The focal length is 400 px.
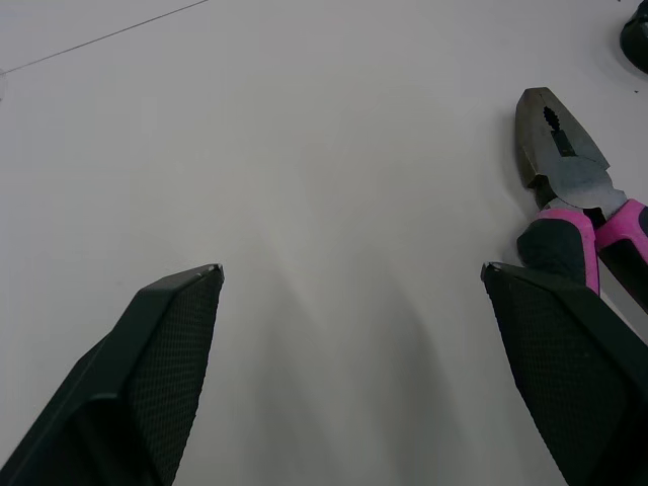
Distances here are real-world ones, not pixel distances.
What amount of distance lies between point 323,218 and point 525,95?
96 millimetres

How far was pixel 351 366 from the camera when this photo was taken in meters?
0.127

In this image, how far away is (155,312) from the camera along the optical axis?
67mm

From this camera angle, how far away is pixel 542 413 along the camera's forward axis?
2.96 inches

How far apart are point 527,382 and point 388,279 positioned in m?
0.063

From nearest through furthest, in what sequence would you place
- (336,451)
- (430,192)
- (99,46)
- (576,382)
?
(576,382)
(336,451)
(430,192)
(99,46)

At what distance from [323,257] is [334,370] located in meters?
0.039

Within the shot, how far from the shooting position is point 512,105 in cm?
17.0

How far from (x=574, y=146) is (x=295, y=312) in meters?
0.118

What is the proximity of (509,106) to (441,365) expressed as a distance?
0.115 metres

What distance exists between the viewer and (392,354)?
12.7 cm

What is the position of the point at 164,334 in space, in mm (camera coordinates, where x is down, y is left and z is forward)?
(15, 26, 67)

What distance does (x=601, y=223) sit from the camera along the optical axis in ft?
0.447

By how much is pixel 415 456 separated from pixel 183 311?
8.1 centimetres

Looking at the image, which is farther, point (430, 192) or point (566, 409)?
point (430, 192)

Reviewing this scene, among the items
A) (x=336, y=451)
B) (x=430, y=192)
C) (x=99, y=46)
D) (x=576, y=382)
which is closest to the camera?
(x=576, y=382)

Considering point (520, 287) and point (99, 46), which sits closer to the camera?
point (520, 287)

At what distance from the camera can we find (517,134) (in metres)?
0.156

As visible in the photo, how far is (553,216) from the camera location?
0.134 m

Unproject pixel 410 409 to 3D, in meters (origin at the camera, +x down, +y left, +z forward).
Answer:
(0.049, -0.026, 0.120)

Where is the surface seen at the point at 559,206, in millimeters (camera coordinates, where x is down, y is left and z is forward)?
(-13, -82, 137)

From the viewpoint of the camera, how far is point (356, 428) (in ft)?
0.390

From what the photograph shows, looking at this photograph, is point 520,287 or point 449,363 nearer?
point 520,287
